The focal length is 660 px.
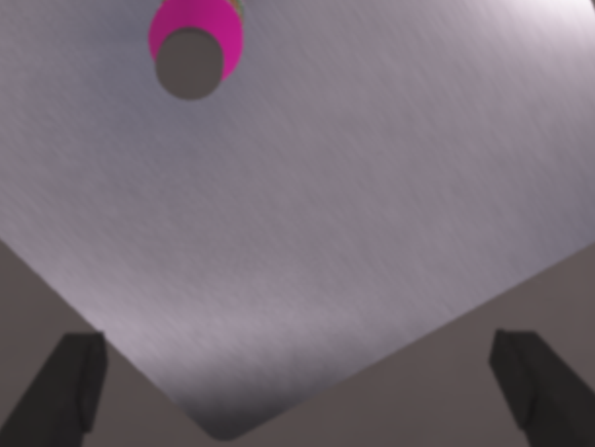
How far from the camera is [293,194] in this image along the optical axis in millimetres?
485

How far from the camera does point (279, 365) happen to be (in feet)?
1.845

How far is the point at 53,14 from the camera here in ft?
1.342

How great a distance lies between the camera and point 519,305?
1.809 feet

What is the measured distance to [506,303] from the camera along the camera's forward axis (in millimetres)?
549

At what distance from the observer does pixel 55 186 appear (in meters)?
0.467

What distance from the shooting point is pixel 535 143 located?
1.574 feet

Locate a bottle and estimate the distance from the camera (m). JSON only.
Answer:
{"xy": [196, 18], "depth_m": 0.297}

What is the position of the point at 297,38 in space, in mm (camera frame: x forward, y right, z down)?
(429, 0, -121)

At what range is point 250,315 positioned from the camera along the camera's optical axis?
53.5 centimetres
